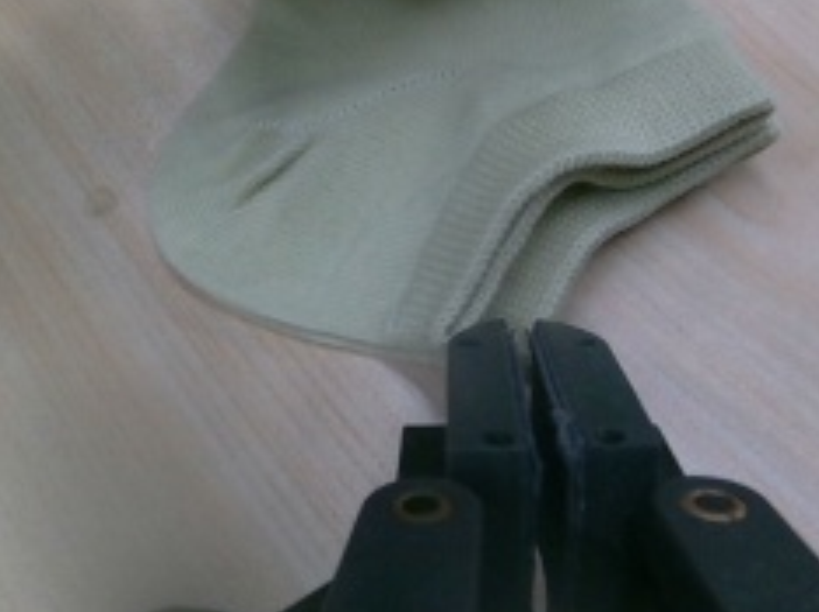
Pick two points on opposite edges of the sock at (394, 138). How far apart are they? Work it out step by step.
Actual span ≈ 10.5 cm
Endpoints: (169, 138), (771, 138)
Apparent span = 771 - 169 = 602 px
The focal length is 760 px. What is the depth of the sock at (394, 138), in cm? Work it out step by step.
Depth = focal length × actual span / apparent span = 760 × 10.5 / 602 = 13.3 cm
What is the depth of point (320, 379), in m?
0.12
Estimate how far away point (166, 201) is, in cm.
13.3
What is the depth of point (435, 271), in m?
0.11
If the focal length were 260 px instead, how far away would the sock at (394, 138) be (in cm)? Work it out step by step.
Depth = focal length × actual span / apparent span = 260 × 10.5 / 602 = 4.5 cm
